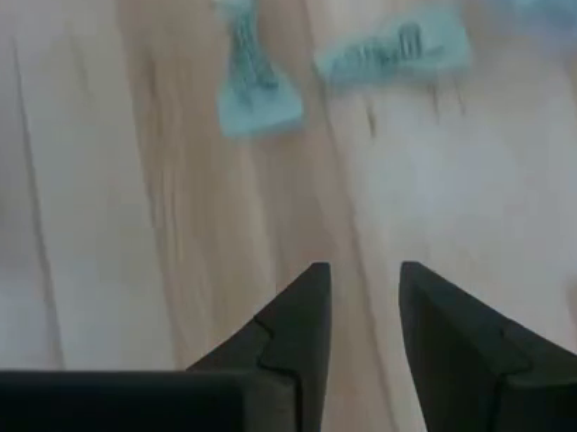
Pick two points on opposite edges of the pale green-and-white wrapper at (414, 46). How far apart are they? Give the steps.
Real size ≈ 6.0 cm
Edges: (320, 74), (465, 32)
Apparent size = sqrt((465 - 320)^2 + (74 - 32)^2) = 151 px
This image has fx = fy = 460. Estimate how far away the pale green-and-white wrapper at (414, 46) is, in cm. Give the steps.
Distance = focal length * real size / apparent size = 460 * 6.0 / 151 = 18.3 cm
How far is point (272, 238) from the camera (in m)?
0.18
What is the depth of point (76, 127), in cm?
18.2
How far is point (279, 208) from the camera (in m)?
0.18
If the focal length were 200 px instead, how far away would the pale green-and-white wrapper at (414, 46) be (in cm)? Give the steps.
Distance = focal length * real size / apparent size = 200 * 6.0 / 151 = 7.9 cm
